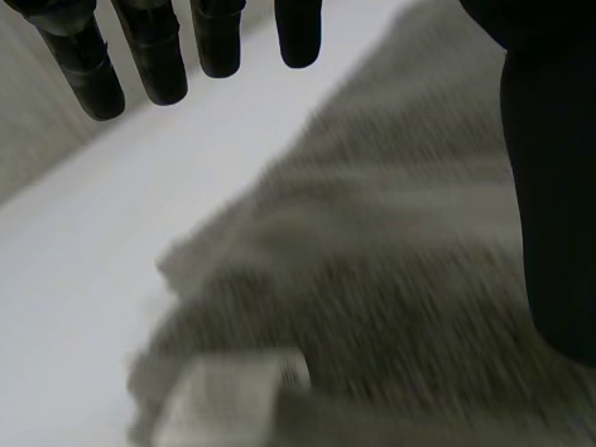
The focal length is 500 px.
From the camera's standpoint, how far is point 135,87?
2.210ft

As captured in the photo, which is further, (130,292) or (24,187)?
(24,187)

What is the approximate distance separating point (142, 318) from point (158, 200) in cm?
20.5

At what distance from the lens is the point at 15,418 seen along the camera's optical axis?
338 mm

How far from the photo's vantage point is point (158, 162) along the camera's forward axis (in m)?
0.66

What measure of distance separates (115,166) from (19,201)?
124mm

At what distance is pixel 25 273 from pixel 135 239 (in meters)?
0.12

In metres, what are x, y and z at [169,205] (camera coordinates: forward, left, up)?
(0.560, 0.142, 0.020)

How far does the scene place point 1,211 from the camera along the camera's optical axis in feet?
2.06

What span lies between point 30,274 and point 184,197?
17.4 centimetres

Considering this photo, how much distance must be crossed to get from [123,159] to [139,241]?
0.719 feet

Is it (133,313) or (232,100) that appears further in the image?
(232,100)

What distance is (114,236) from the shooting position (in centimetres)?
52.9

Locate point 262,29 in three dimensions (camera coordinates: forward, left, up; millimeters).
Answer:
(733, 51, 280)

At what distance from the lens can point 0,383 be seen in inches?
14.75

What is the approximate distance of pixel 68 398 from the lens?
0.34 meters

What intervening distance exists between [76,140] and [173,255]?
11.18 inches

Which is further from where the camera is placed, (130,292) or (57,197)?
(57,197)

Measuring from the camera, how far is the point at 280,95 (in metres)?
0.76

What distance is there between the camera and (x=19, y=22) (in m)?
0.60

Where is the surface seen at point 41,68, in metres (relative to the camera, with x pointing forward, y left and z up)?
(0.618, 0.310, 0.187)
